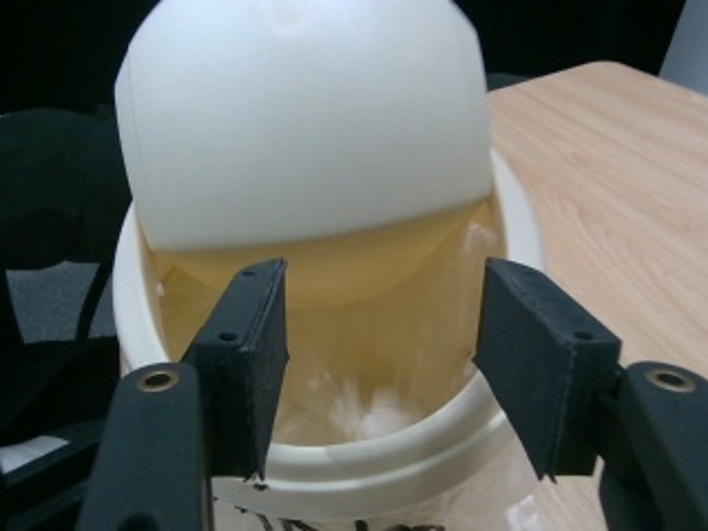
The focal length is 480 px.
How far apart are the point at (702, 259) and the point at (607, 377) in real space, point to point (cm)?

33.3

What is the depth value of the point at (702, 259) (cm)?

33.3

The point at (339, 45) is how far from the camera (cm)?

12.9

For my depth test, please say which of the point at (45, 36) and the point at (193, 94) is the farther object.

point at (45, 36)

What's the range from the camera to the point at (629, 74) (cm)?

56.3

